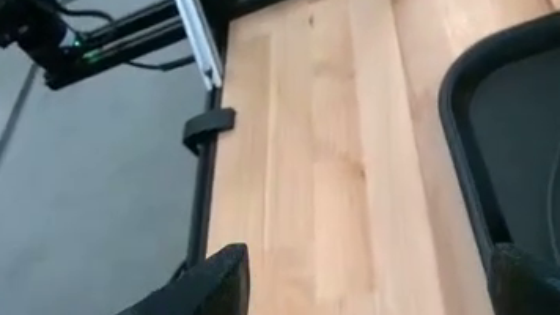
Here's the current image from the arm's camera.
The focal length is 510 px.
Point column 244, row 159 appears at a camera distance of 49.3 cm.
Seen from the camera, point column 131, row 214 lies at a depth of 183.1 cm.
The real-world distance between point column 244, row 159 and point column 29, row 65 is approximately 272.7 cm.
From point column 428, row 19 to point column 505, row 57 it is 10.3 cm.
